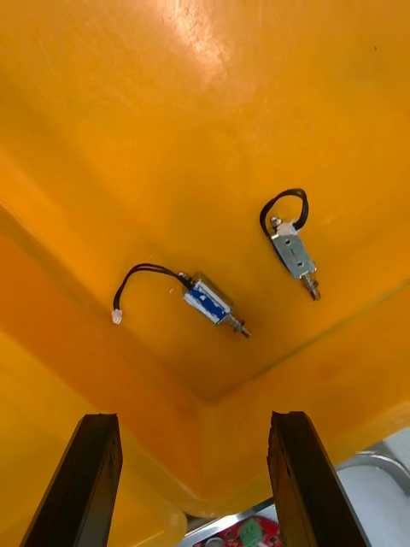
[request] distance from camera to point (26, 49)? (Unit: meters) Digits only.
[reply] 0.159
[request] Between point (267, 105) and point (167, 52), what's the distance? (Unit: meters) Digits only.
[reply] 0.055
[request] Estimate depth: point (267, 105). (Unit: meters) Digits only.
[reply] 0.169
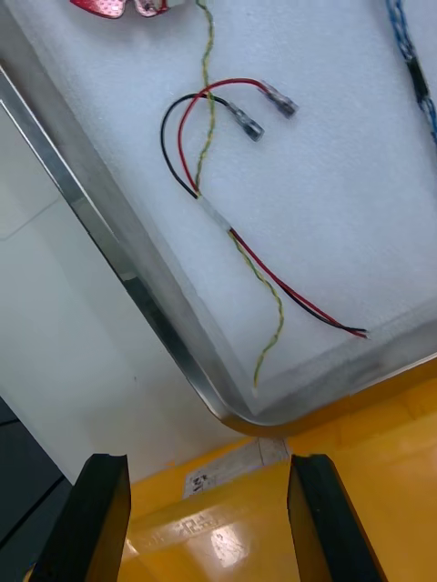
[request] distance from camera to point (38, 116)? (Unit: meters) Digits only.
[reply] 0.179
[request] Between point (350, 265) and point (314, 125), what's the distance? (Unit: meters) Digits only.
[reply] 0.077
[request] Estimate depth: point (141, 514). (Unit: meters) Digits only.
[reply] 0.208
